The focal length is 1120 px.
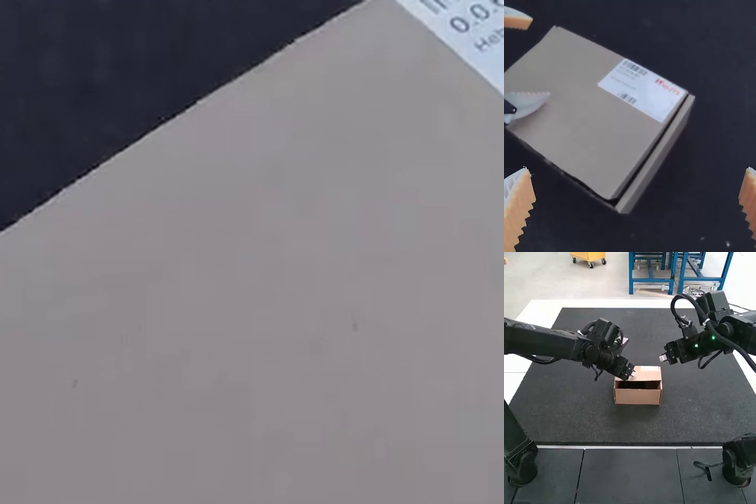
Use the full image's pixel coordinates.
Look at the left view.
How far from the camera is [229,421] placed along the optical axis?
14.9 cm

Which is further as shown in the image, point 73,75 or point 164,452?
point 73,75

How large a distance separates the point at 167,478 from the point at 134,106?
12.8 centimetres

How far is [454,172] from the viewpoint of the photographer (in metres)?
0.161

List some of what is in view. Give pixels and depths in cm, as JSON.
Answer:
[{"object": "lid", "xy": [358, 403], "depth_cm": 14.9}]

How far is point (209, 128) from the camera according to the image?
165mm

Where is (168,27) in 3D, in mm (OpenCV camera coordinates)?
(-20, -54, 263)

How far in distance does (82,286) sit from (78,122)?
0.106m

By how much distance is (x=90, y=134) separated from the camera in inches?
10.02

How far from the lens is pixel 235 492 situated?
0.477 feet

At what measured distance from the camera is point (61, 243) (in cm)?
15.9

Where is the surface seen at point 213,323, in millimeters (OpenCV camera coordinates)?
(-5, 10, 154)

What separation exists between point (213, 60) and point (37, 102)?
43 mm

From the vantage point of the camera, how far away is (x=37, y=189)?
250 mm

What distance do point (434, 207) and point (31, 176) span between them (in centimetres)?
12.0

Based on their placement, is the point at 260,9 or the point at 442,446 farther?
the point at 260,9

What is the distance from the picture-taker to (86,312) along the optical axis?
0.155 m
